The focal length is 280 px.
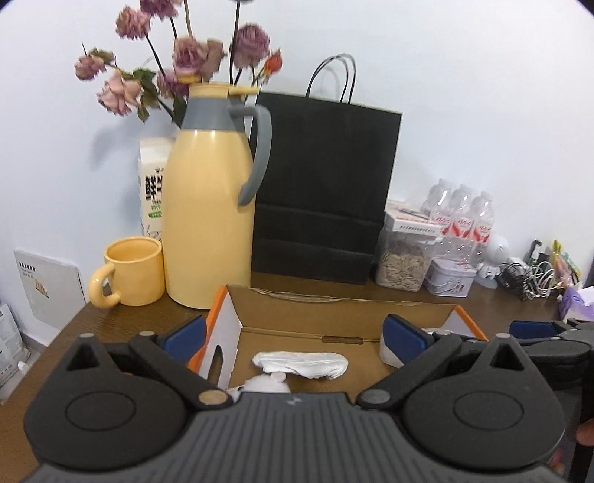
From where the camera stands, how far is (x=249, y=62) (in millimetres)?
338

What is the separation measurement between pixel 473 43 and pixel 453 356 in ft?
2.40

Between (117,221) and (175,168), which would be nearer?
(175,168)

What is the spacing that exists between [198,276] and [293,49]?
479mm

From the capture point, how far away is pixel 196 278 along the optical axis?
0.37 m

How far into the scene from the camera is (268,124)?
0.989ft

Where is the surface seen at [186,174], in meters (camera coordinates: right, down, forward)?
(-0.136, -0.093, 0.322)

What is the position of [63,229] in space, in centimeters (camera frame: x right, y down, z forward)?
(-71.4, -5.7, 63.1)

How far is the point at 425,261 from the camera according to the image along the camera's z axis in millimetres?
496

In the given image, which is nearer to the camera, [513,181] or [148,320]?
[148,320]

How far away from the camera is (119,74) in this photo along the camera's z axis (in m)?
0.29

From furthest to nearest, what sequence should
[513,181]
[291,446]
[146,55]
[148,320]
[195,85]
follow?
1. [513,181]
2. [146,55]
3. [148,320]
4. [195,85]
5. [291,446]

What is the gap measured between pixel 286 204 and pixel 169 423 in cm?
45.9

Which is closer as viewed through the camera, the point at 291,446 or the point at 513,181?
the point at 291,446

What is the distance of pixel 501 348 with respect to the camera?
0.246 ft

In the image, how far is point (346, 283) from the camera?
1.743 ft

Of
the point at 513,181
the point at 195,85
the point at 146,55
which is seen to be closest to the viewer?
the point at 195,85

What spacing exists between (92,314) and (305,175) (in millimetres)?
418

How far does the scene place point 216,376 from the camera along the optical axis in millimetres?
244

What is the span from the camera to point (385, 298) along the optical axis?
1.631 feet

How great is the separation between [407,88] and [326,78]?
0.581 ft

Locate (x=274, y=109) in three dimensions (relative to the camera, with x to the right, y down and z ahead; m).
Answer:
(-0.037, -0.238, 0.435)

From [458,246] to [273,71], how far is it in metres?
0.54
